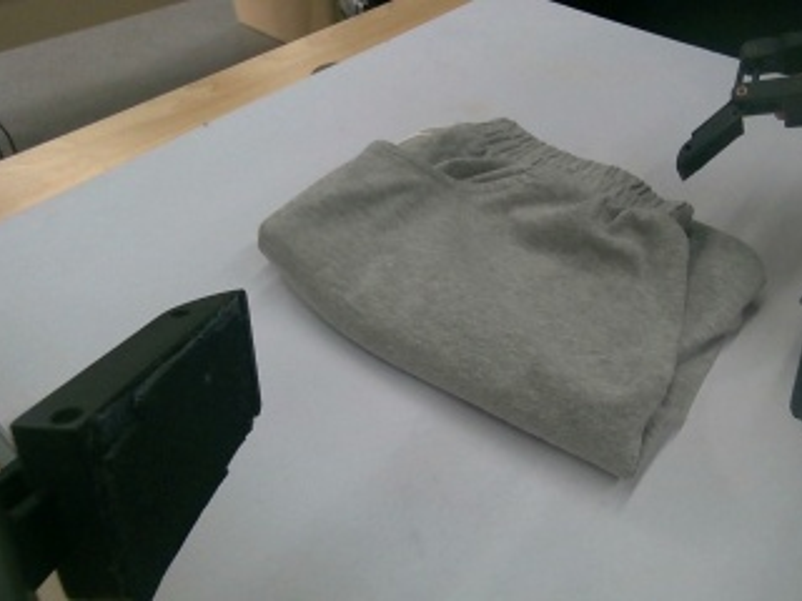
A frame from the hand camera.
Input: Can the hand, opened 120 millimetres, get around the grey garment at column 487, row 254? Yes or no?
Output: no
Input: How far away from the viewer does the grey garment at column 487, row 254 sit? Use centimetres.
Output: Close to 29.9 centimetres.
